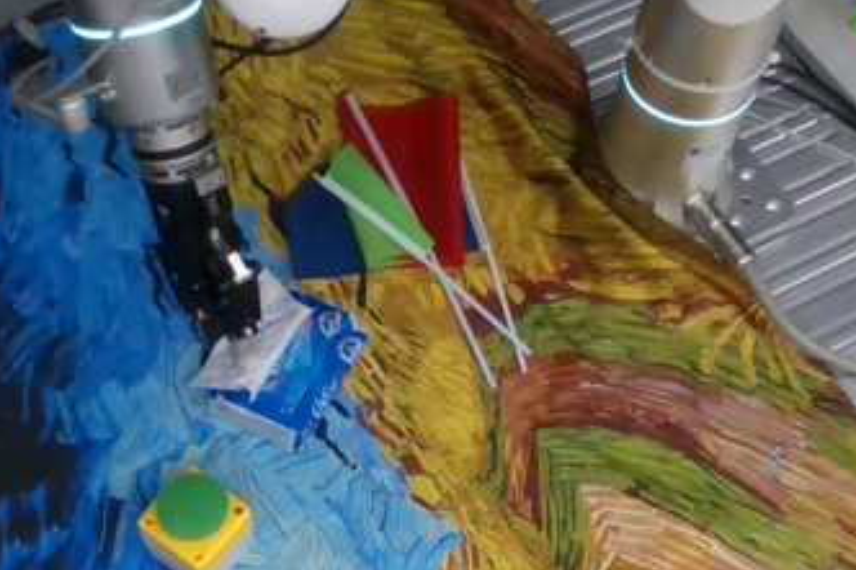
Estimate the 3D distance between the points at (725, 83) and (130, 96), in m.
0.51
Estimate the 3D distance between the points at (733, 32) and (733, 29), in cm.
0.3
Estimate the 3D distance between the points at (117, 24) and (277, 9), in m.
0.16
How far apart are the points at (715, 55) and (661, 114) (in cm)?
8.8
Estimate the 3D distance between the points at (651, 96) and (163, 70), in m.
0.45
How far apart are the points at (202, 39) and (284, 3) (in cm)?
15.9
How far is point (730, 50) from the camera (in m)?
1.00
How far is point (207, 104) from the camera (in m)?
0.93
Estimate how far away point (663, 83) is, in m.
1.05
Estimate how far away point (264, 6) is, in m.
0.77
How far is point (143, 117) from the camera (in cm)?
90.9
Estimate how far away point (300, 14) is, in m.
0.78
